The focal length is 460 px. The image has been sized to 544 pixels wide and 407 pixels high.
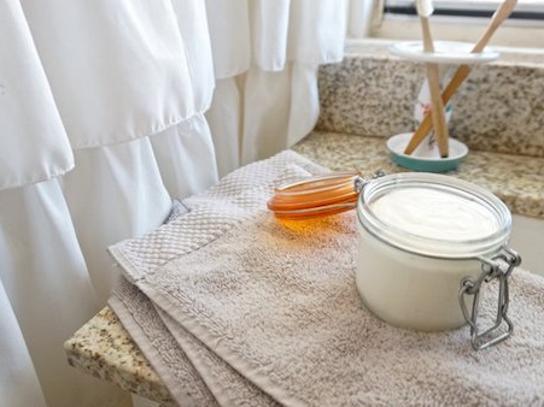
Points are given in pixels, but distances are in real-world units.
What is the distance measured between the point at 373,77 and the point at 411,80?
0.20ft

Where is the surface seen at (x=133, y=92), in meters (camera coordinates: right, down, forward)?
(-0.13, -0.11, 0.43)

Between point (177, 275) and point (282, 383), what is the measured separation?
15cm

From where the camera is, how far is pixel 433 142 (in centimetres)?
68

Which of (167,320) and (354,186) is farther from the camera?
(354,186)

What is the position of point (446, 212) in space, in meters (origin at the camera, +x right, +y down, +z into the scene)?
(0.14, 0.01, 0.38)

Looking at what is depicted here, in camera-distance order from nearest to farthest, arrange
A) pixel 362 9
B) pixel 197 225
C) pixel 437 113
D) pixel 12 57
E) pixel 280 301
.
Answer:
pixel 12 57 < pixel 280 301 < pixel 197 225 < pixel 437 113 < pixel 362 9

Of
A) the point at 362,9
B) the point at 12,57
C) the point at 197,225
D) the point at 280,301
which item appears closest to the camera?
the point at 12,57

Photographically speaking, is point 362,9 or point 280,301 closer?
point 280,301

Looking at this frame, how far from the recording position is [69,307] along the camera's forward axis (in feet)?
1.57

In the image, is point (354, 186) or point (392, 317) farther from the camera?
point (354, 186)

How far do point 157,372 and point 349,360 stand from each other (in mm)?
146

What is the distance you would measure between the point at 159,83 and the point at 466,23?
58cm

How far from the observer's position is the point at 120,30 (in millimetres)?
409

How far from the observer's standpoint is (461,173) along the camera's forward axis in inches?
26.1

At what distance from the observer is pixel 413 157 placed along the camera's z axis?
66 centimetres

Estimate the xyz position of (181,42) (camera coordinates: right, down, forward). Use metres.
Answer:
(-0.09, -0.17, 0.48)

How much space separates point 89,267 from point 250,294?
8.9 inches

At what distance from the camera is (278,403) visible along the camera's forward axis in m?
0.32

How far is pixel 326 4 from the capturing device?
2.20ft

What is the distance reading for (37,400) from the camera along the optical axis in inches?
17.1

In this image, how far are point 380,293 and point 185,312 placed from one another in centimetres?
16

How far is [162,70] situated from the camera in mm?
455
